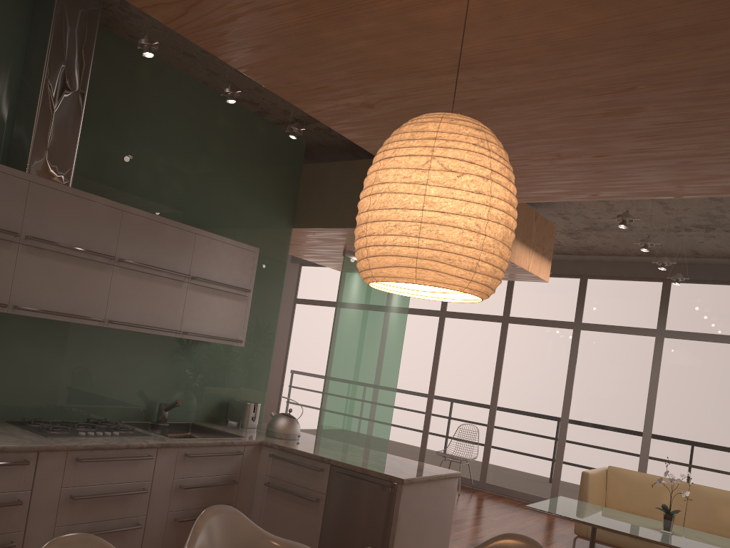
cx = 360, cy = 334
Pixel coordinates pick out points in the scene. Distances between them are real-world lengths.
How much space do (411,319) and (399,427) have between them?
1693mm

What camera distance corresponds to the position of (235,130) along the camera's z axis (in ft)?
16.1

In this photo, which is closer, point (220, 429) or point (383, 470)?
point (383, 470)

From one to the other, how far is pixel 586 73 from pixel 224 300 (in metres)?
2.86

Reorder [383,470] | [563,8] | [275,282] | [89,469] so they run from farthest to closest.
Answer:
1. [275,282]
2. [383,470]
3. [89,469]
4. [563,8]

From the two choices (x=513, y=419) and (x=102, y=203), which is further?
(x=513, y=419)

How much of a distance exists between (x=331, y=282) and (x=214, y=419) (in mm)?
6151

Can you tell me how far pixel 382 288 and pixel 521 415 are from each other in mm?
7356

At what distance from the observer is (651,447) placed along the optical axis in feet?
25.2

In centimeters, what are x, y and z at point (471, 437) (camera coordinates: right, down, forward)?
(160, 147, 907)

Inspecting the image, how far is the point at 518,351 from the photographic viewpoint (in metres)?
8.82

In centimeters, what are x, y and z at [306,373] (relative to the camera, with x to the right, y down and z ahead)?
(-95, 67, 1102)

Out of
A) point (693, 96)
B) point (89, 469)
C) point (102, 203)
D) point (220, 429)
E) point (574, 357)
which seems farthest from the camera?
point (574, 357)

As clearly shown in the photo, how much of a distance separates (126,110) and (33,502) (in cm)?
252

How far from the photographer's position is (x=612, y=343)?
26.6 ft

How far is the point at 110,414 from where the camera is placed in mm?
4281

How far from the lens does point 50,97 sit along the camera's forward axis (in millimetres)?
3470

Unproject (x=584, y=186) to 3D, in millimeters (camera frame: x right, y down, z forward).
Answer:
(1348, -891, 3778)

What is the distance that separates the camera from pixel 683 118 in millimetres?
2693

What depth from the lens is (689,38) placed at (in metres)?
2.11

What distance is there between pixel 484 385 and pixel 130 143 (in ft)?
20.4

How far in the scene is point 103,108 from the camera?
4028mm

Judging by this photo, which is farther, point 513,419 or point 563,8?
point 513,419
